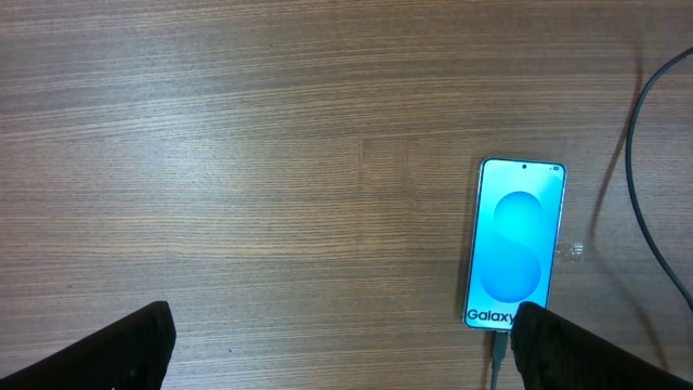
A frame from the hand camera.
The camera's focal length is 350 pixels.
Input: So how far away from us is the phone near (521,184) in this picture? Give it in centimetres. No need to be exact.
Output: 29cm
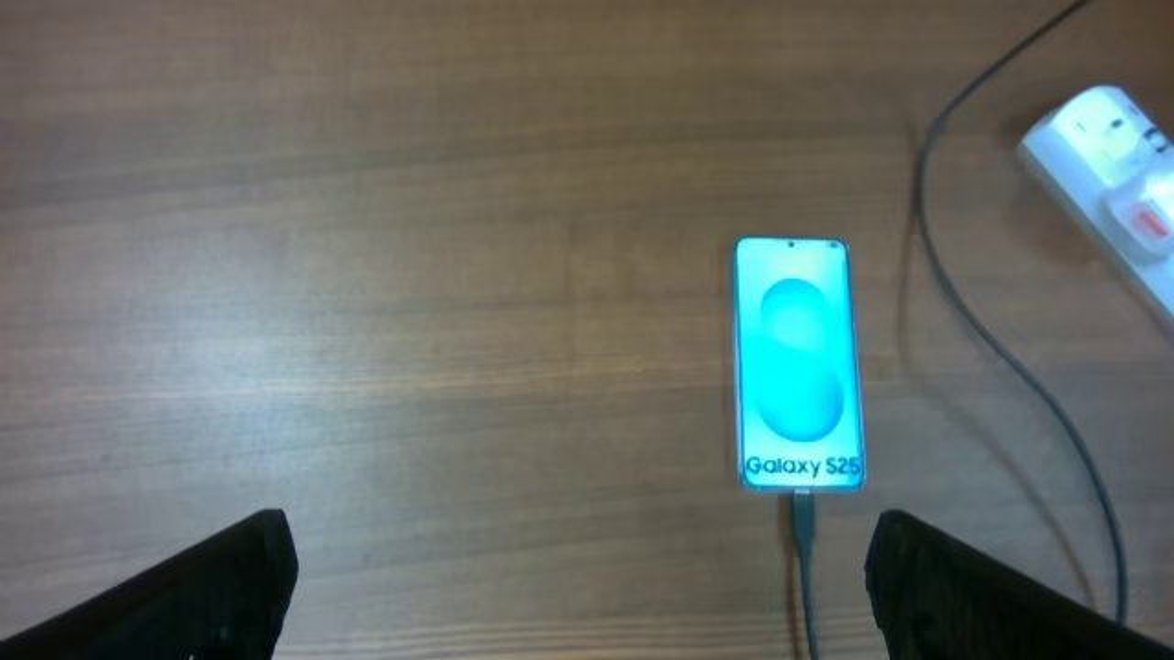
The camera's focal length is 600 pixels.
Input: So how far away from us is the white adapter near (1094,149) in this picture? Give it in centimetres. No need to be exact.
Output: 36cm
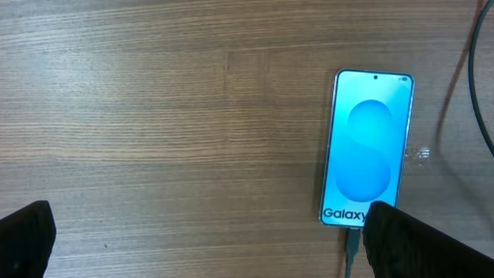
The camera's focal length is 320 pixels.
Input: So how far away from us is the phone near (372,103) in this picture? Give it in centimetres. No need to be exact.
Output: 29cm
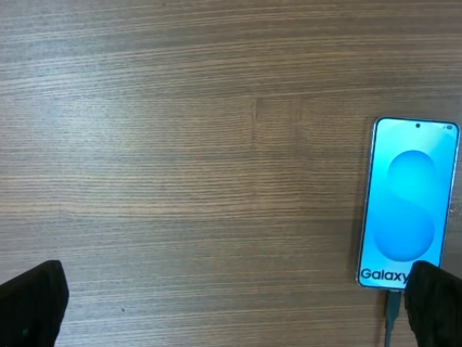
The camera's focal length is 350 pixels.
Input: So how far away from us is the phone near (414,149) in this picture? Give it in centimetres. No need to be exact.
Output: 29cm
